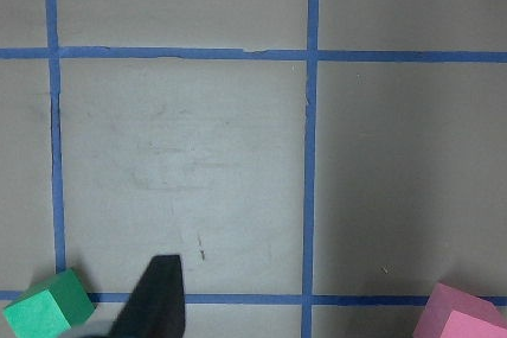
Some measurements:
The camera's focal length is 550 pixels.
> If the green cube @ <56, 304> and the pink cube @ <461, 333> swapped places, would the green cube @ <56, 304> end up farther right in the picture?
Yes.
> After rotating the image a quarter turn to the right, would the pink cube @ <461, 333> sit above or below the green cube @ <56, 304>?
Below.
